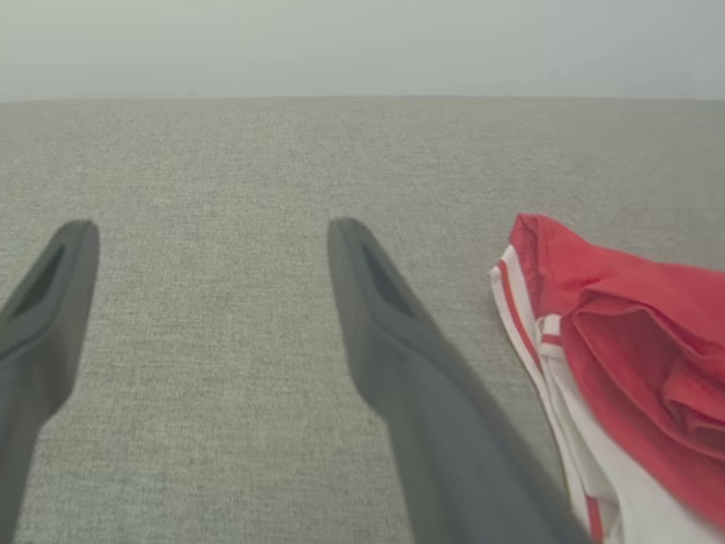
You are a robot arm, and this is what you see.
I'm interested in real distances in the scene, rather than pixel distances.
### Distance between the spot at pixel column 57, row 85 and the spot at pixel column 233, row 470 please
~58.2 cm

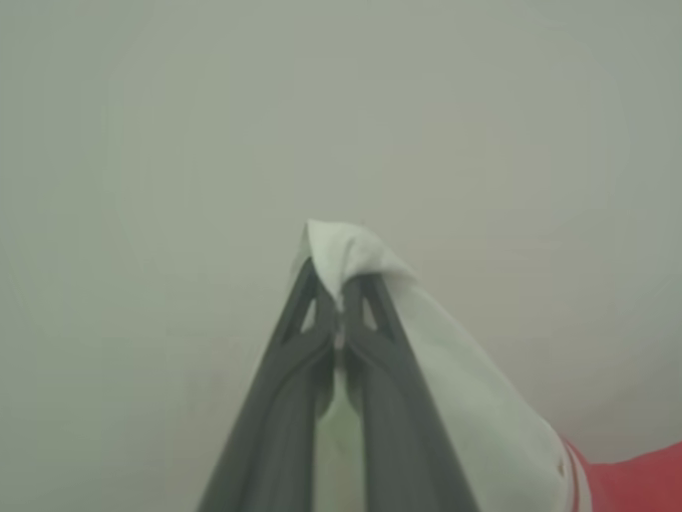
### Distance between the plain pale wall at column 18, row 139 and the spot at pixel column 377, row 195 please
~21.1 cm

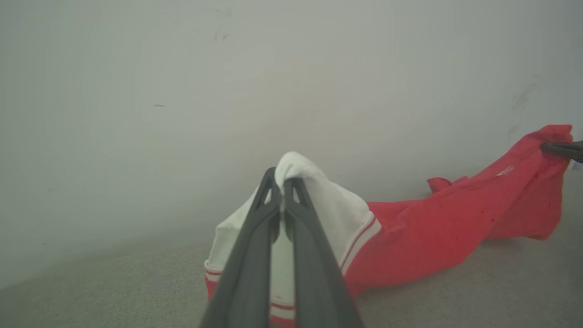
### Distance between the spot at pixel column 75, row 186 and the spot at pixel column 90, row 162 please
~6.3 cm

